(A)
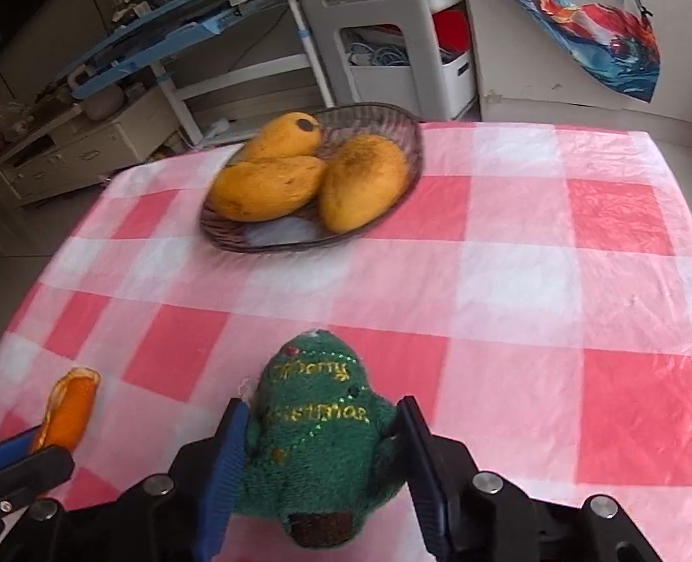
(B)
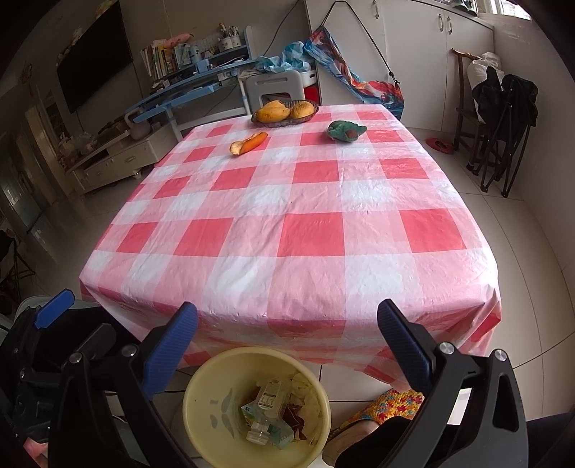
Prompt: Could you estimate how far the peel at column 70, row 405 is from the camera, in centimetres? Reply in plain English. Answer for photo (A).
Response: Around 13.3 cm.

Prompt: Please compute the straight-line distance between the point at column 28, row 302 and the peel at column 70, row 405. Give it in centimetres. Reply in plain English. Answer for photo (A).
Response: ~21.6 cm

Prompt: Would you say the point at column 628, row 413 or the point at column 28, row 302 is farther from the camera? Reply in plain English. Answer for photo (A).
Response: The point at column 28, row 302 sits farther back.

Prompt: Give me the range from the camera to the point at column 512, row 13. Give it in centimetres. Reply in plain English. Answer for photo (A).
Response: Maybe 73.0 cm.

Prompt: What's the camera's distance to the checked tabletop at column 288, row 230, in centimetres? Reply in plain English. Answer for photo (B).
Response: 20.4 cm from the camera.

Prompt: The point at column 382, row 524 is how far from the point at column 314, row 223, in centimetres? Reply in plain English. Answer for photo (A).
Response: About 15.6 cm apart.

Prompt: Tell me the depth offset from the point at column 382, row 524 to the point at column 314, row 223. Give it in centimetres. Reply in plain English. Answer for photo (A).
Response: Close to 10.3 cm.

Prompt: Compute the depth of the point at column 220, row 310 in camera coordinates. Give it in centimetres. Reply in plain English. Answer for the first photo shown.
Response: It's about 20.1 cm away.

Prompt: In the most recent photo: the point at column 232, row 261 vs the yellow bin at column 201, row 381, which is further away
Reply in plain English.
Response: That would be the yellow bin at column 201, row 381.

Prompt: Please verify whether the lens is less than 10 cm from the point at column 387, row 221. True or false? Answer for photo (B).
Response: False

